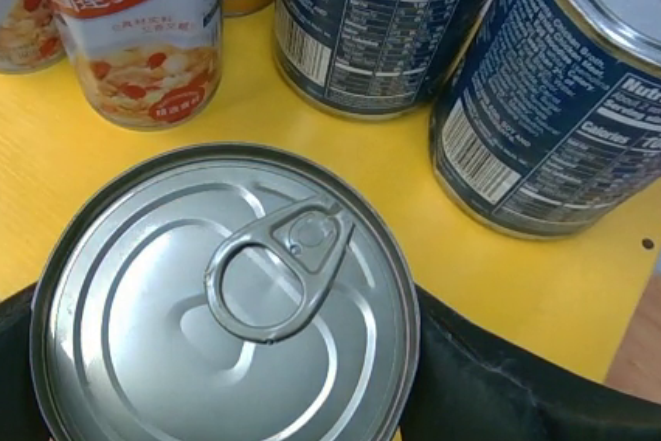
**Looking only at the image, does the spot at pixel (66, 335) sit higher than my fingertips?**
no

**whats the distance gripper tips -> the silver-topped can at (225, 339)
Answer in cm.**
4.3 cm

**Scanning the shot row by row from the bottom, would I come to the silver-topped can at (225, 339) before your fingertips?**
yes

